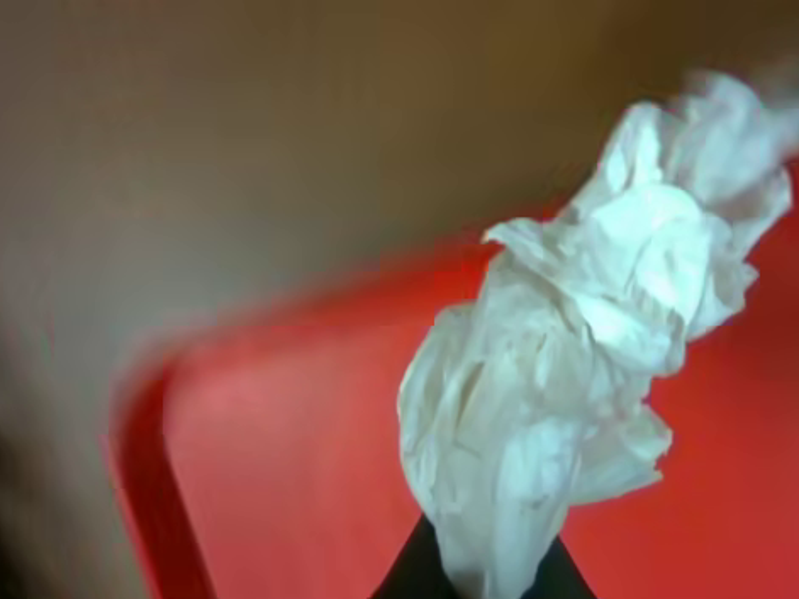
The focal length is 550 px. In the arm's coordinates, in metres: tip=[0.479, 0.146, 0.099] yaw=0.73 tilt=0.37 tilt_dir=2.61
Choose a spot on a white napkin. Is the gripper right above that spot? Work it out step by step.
White napkin: at (535, 438)
Where the gripper would land: (517, 384)
Gap right in the picture ≈ 0.009 m
Gap up in the picture ≈ 0.016 m (measured parallel to the ground, though from here the point appears below the landing spot)
Picture right, in the arm's axes = (cos(yaw), sin(yaw)) = (cos(0.73), sin(0.73)) = (0.745, 0.667)
Picture up, in the arm's axes = (-sin(yaw), cos(yaw)) = (-0.667, 0.745)
Move = gap right · picture right + gap up · picture up = 0.009 · (0.745, 0.667) + 0.016 · (-0.667, 0.745) = (-0.004, 0.018) m
Goal = tip + move = (0.479, 0.146) + (-0.004, 0.018) = (0.475, 0.164) m
Length of the move = √((-0.004)² + 0.018²) = 0.018 m
Lined up (within 0.02 m)? 0.018 < 0.02, so yes
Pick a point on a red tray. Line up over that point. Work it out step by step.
Red tray: at (791, 520)
Where the gripper would land: (517, 384)
Gap right in the picture ≈ 0.091 m
Gap up in the picture ≈ -0.044 m
Picture right, in the arm's axes = (cos(yaw), sin(yaw)) = (cos(0.73), sin(0.73)) = (0.745, 0.667)
Picture up, in the arm's axes = (-sin(yaw), cos(yaw)) = (-0.667, 0.745)
Move = gap right · picture right + gap up · picture up = 0.091 · (0.745, 0.667) + (-0.044) · (-0.667, 0.745) = (0.097, 0.028) m
Goal = tip + move = (0.479, 0.146) + (0.097, 0.028) = (0.576, 0.174) m
Length of the move = √(0.097² + 0.028²) = 0.101 m
Lined up before moving (within 0.02 m)? 0.101 ≥ 0.02, so no
